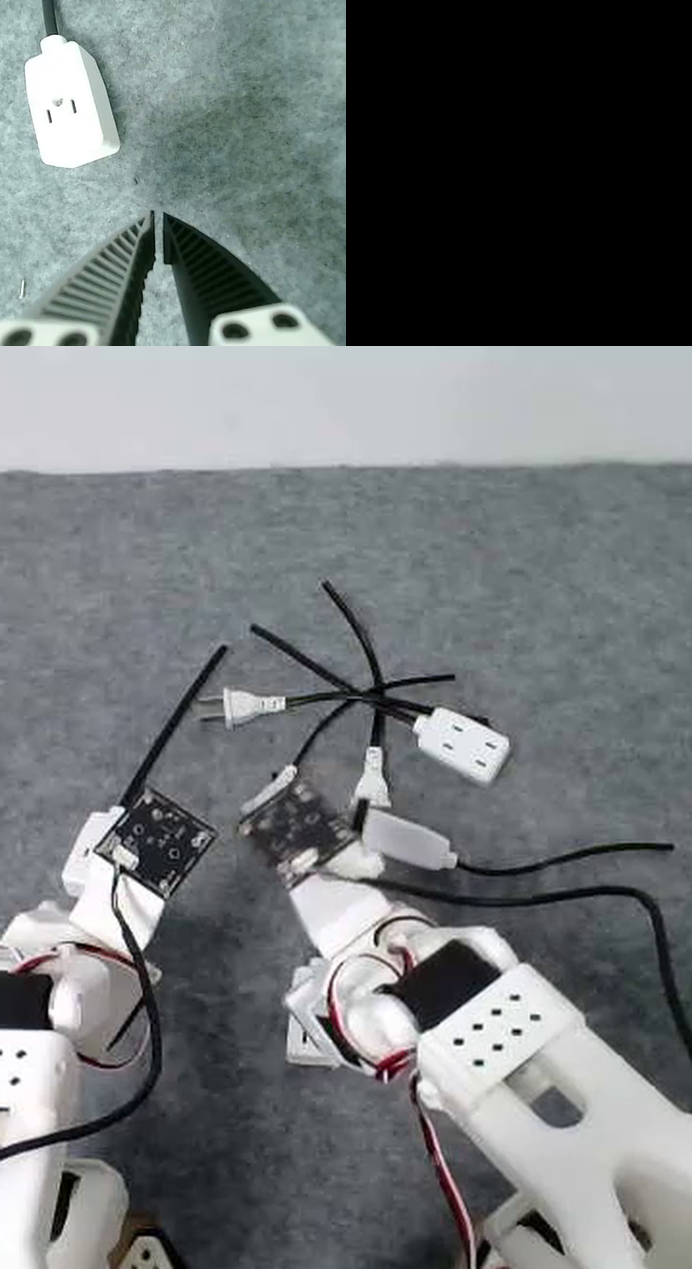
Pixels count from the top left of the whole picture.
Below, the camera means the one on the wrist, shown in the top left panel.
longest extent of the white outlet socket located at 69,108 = 5.8 centimetres
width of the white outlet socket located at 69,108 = 3.2 centimetres
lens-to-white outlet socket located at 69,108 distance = 13.3 centimetres
